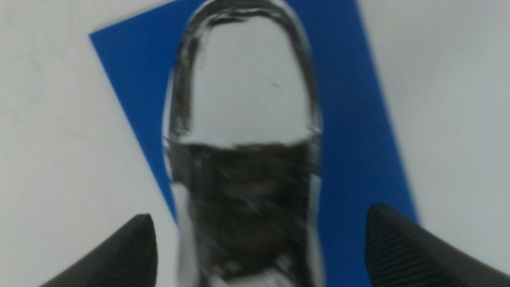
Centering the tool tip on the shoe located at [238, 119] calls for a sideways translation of 9 millimetres left.
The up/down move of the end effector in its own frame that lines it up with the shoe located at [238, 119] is 41 millimetres up.
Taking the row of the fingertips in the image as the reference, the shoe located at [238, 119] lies above it.
